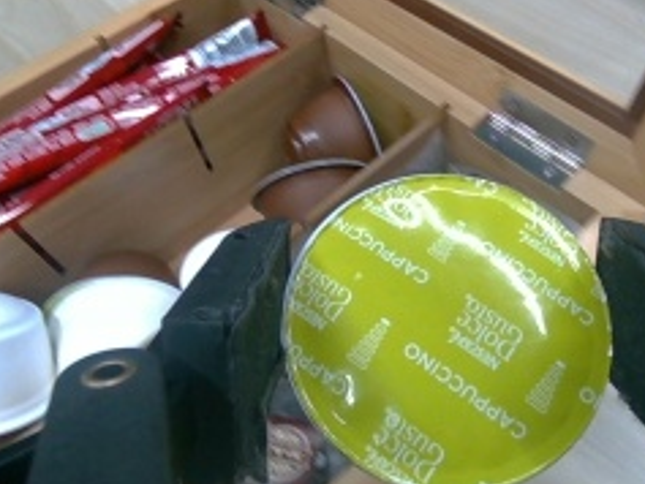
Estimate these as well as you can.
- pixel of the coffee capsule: <447, 333>
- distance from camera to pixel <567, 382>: 8.1 centimeters
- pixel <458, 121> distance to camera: 20.8 centimeters
